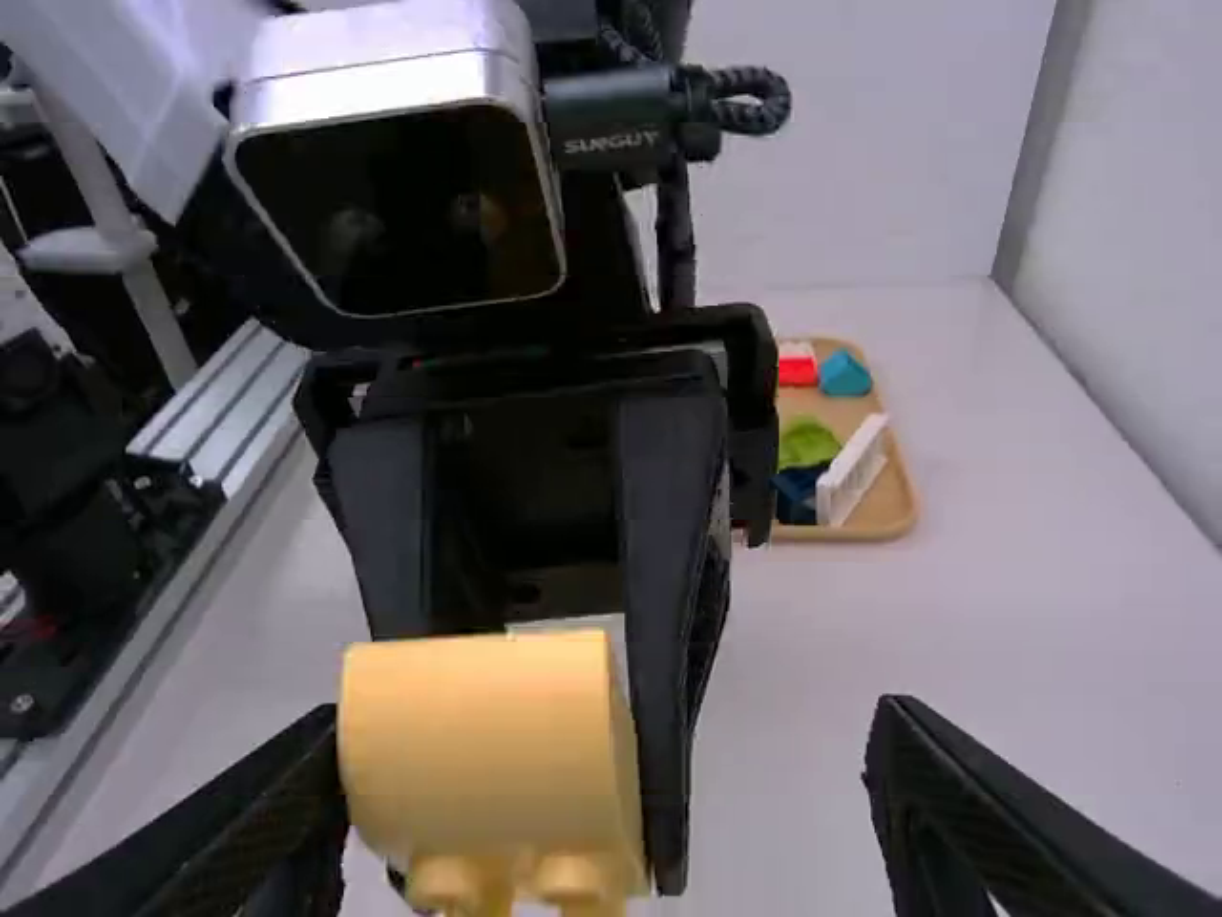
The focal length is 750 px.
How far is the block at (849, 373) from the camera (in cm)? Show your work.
Physical span: about 4.1 cm
Endpoints: (820, 373), (869, 373)
Span in the image = 869 - 820 = 49 px
Depth = focal length * physical span / span in the image = 750 * 4.1 / 49 = 62.8 cm
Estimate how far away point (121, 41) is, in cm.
20.0
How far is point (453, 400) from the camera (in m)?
0.147
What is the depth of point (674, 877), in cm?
10.8
